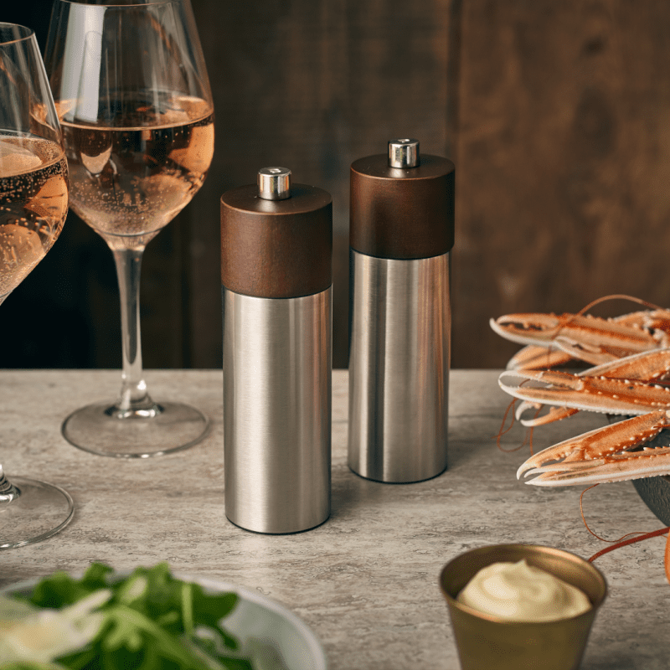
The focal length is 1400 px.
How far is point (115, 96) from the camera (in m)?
0.695
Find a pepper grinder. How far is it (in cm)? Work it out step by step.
Location: (276, 353)
Opposite edges: (276, 167), (276, 532)
Apparent size = 532 - 167 = 365 px
Physical size: about 16.8 cm
Distance from the camera = focal length * physical size / apparent size = 1400 * 16.8 / 365 = 64.4 cm
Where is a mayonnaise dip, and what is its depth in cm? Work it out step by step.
Location: (522, 594)
Opposite edges: (465, 587), (589, 602)
Apparent size = sqrt((589 - 465)^2 + (602 - 587)^2) = 125 px
Physical size: about 4.9 cm
Distance from the camera = focal length * physical size / apparent size = 1400 * 4.9 / 125 = 54.9 cm
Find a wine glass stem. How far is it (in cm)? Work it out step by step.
Location: (131, 331)
Opposite edges: (127, 249), (134, 411)
Apparent size = sqrt((134 - 127)^2 + (411 - 249)^2) = 162 px
Physical size: about 8.9 cm
Distance from the camera = focal length * physical size / apparent size = 1400 * 8.9 / 162 = 76.9 cm
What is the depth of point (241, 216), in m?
0.623
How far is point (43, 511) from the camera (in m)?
0.680
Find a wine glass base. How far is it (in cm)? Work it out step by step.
Location: (136, 430)
Opposite edges: (62, 431), (208, 428)
Apparent size = sqrt((208 - 62)^2 + (431 - 428)^2) = 146 px
Physical size: about 7.9 cm
Distance from the camera = focal length * physical size / apparent size = 1400 * 7.9 / 146 = 75.8 cm
